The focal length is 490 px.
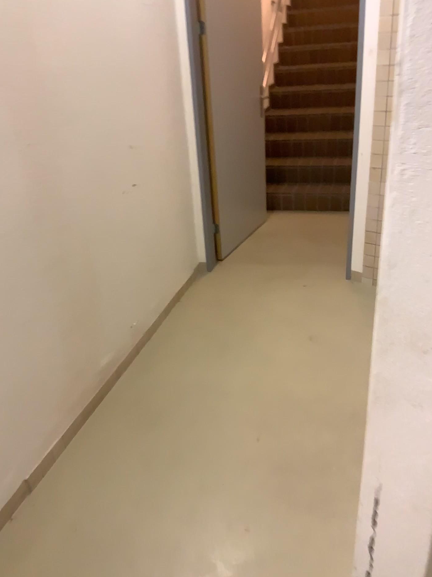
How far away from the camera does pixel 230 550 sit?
1520 millimetres

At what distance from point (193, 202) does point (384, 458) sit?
2.64 metres

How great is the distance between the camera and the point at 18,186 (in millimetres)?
1610

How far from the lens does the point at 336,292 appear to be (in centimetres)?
299

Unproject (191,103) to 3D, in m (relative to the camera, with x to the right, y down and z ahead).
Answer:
(-0.15, -1.13, 3.00)

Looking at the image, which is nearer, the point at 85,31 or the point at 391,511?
the point at 391,511

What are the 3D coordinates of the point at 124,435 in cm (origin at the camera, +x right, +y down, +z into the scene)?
(-37, 60, 202)

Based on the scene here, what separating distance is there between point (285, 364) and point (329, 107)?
309 cm

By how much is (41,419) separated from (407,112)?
1684mm

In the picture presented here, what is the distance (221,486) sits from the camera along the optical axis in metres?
1.75

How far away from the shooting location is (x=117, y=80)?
219cm

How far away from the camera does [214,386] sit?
226cm

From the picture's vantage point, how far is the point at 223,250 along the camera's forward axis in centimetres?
362

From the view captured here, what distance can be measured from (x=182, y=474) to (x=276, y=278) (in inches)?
66.0

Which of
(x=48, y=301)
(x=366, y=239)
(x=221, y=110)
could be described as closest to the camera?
(x=48, y=301)

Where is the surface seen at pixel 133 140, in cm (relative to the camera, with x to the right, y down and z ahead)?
(-40, -72, 239)

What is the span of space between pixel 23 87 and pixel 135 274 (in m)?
1.12

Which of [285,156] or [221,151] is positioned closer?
[221,151]

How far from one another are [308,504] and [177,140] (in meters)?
2.14

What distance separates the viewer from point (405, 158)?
22.9 inches

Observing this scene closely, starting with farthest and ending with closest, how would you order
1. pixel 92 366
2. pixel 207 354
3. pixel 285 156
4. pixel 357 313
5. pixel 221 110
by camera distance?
pixel 285 156, pixel 221 110, pixel 357 313, pixel 207 354, pixel 92 366

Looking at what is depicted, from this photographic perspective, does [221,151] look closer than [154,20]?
No

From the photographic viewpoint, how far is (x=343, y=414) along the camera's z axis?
202cm
